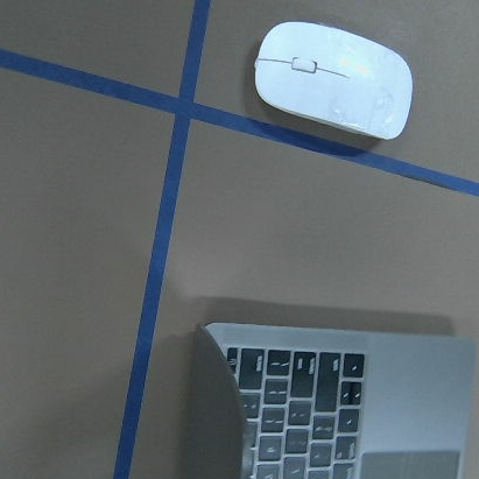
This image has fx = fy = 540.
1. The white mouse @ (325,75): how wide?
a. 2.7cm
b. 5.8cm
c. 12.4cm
b
